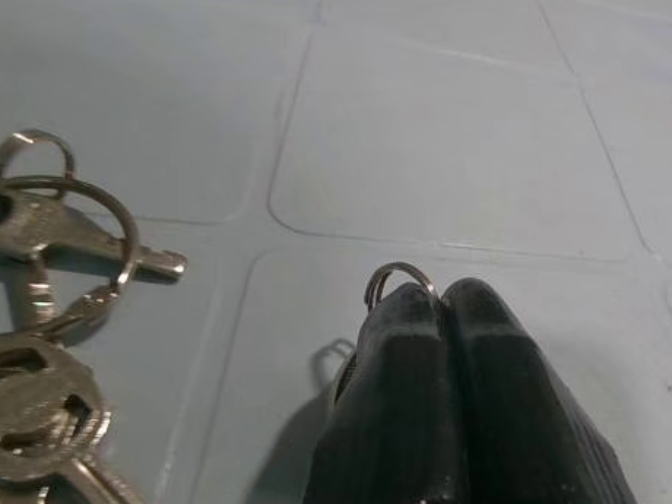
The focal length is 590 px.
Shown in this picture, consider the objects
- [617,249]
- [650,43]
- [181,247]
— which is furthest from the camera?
[650,43]

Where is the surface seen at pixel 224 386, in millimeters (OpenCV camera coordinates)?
(-19, 24, 106)

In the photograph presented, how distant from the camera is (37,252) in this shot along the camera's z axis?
0.368ft

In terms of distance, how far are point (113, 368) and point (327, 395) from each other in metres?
0.037

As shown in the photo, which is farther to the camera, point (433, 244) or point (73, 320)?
point (433, 244)

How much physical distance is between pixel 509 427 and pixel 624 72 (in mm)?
239

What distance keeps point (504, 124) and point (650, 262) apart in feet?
0.215

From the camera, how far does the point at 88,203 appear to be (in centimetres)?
12.5

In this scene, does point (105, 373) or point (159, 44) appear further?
point (159, 44)

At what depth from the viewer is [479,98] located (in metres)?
0.203

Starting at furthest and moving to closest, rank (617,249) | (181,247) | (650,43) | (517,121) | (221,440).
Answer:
(650,43), (517,121), (617,249), (181,247), (221,440)

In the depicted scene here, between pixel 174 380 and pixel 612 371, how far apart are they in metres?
0.091

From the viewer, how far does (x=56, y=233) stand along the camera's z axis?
115mm

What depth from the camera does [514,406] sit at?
0.063 m

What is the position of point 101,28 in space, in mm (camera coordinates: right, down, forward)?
(-68, -65, 182)

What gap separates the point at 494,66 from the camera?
0.224 metres

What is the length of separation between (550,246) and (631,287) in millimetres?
23

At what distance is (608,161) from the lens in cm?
19.2

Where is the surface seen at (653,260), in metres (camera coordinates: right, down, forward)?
(0.088, 0.002, 0.158)

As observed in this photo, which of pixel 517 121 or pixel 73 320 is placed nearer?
pixel 73 320

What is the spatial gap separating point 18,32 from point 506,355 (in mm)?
163

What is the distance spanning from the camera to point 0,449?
0.282ft

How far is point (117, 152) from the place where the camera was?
0.470 feet
